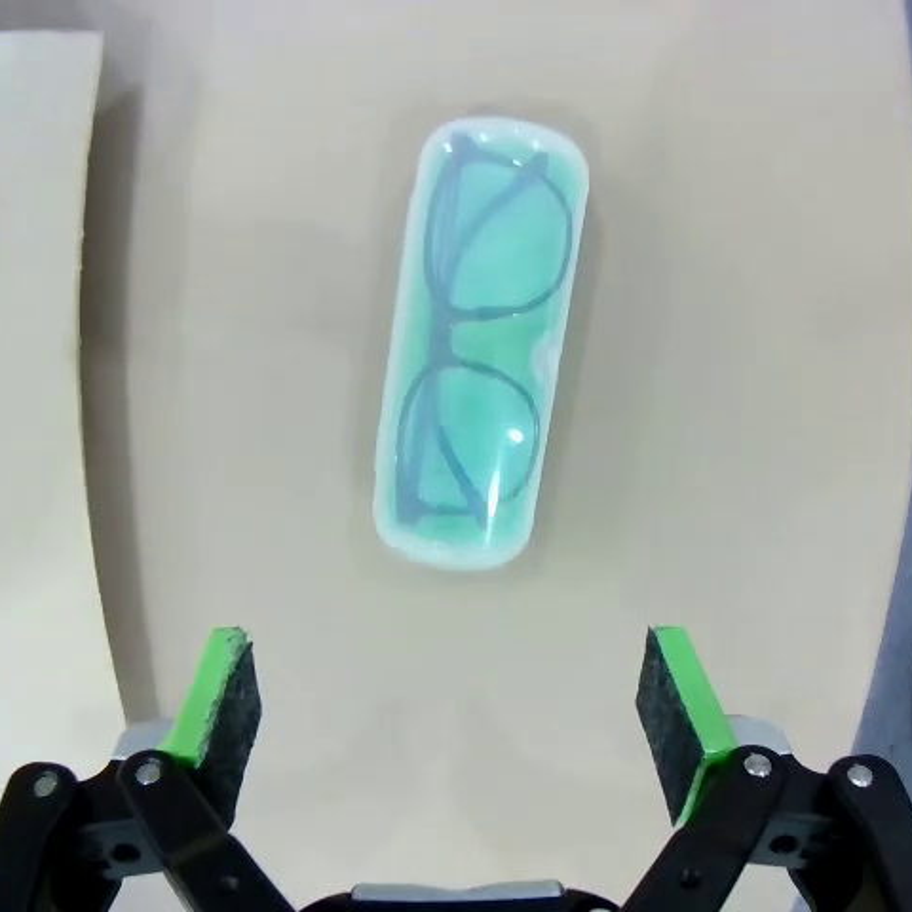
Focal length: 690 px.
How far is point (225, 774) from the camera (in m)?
0.10
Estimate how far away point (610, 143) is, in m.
0.24
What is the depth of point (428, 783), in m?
0.31
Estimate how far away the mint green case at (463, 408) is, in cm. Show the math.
True span ≈ 16.7 cm
Endpoints: (438, 564), (512, 120)
Span in pixels = √((512 − 438)² + (564 − 120)²) = 450 px
Distance = focal length × true span / span in pixels = 690 × 16.7 / 450 = 25.6 cm
